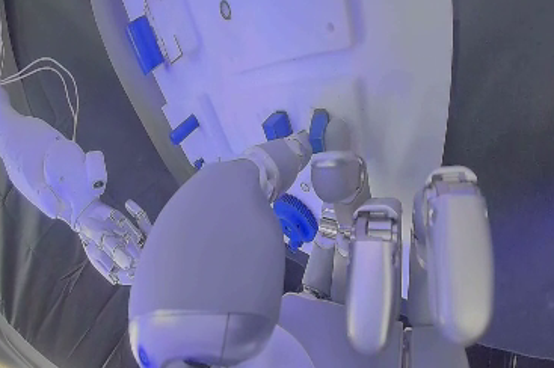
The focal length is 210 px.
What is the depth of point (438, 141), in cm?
10.2
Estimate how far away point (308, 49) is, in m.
0.115
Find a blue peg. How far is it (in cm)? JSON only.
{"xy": [278, 125], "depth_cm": 14.9}
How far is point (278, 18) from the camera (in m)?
0.114
